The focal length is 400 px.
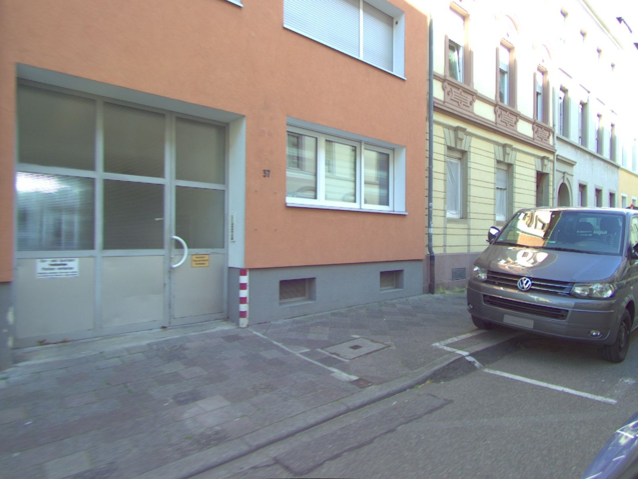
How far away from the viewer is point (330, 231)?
23.1 ft

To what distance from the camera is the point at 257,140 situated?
598 cm

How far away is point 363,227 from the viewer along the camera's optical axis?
24.9 feet

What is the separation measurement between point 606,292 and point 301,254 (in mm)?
4139

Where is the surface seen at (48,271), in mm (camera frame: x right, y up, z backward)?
(-3214, -365, -4658)

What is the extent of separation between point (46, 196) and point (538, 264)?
19.9ft

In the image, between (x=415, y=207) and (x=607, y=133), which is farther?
(x=607, y=133)

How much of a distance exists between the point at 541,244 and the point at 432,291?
144 inches

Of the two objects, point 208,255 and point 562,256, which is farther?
point 208,255

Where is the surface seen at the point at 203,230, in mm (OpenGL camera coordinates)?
(-2074, 148, -7062)

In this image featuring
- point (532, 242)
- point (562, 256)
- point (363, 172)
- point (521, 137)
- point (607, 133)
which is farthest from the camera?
point (607, 133)

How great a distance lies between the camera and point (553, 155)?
46.3ft

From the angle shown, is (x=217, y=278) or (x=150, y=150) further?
(x=150, y=150)

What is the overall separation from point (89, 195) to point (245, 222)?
2.06 metres

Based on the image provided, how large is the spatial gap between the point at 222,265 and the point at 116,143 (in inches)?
189

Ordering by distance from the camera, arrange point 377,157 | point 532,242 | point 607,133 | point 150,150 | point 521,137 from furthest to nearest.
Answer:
point 607,133 > point 521,137 > point 150,150 > point 377,157 > point 532,242

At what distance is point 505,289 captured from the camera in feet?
17.3

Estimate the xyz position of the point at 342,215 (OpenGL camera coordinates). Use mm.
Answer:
(436, 415, -7227)

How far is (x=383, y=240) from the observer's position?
26.2 ft

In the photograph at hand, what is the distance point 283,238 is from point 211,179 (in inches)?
67.4

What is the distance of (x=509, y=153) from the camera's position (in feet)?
38.6

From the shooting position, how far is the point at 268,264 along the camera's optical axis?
617 centimetres

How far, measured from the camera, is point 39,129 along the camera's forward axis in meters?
7.86
